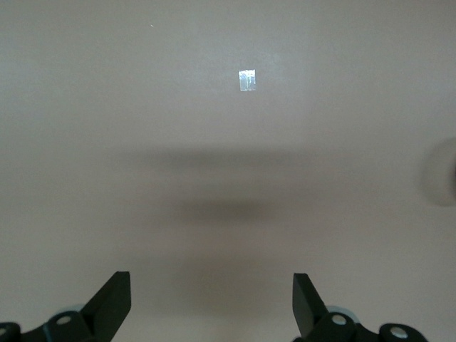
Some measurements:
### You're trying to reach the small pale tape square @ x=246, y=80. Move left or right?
right

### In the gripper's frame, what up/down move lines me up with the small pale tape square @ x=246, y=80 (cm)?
18.1 cm up

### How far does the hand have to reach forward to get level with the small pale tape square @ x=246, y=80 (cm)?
around 27.1 cm

